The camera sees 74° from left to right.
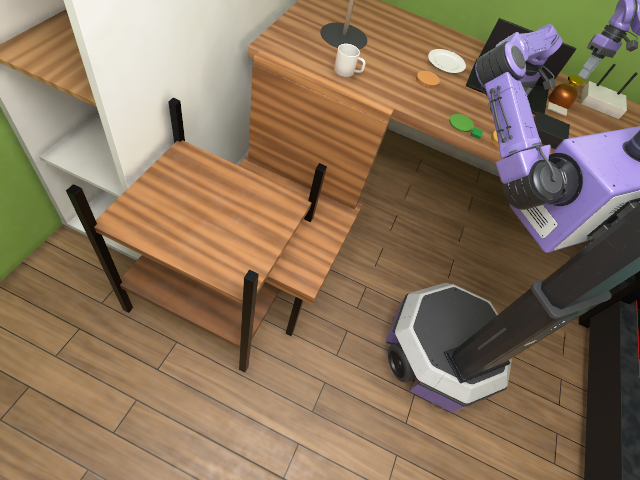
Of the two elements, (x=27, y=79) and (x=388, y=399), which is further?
(x=388, y=399)

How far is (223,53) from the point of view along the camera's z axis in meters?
1.693

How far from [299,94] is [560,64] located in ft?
4.111

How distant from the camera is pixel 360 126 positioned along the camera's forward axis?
138.2 centimetres

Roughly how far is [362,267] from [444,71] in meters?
0.990

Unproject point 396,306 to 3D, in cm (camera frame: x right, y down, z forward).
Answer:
(37.0, 32.1, 204.8)

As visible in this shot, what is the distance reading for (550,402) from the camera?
1.907 metres

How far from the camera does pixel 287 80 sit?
1.367m

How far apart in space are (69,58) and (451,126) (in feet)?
4.480

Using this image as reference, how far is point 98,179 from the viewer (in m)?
1.629

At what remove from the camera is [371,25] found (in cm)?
202.8

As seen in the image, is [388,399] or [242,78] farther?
[242,78]

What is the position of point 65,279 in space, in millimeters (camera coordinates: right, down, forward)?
(-1104, 171, 1839)

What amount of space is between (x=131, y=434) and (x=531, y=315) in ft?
4.698

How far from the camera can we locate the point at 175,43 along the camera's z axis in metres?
1.379

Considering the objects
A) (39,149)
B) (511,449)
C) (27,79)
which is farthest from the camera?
(511,449)

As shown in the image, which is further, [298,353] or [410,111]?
[298,353]

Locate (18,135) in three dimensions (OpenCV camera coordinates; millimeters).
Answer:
(-1090, -378, 1532)

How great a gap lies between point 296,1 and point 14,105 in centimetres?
137.8

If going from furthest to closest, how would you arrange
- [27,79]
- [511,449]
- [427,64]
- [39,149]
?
[427,64] > [511,449] > [39,149] > [27,79]

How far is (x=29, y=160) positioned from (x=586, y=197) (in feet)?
6.131

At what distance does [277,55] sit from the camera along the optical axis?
1.757m

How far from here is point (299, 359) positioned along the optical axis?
5.967ft
